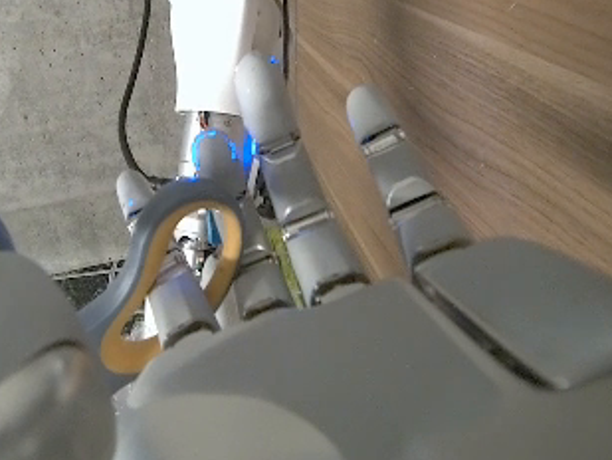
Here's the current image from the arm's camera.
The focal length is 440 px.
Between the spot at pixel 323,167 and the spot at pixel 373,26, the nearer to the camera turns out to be the spot at pixel 373,26.
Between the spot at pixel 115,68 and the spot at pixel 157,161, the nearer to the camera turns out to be the spot at pixel 115,68.
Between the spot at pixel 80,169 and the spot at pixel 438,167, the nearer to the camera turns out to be the spot at pixel 438,167.
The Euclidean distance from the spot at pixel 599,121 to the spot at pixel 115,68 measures 863 millimeters.
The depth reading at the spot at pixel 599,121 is 267 millimeters.
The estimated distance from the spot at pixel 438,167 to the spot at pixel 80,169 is 858 millimeters.
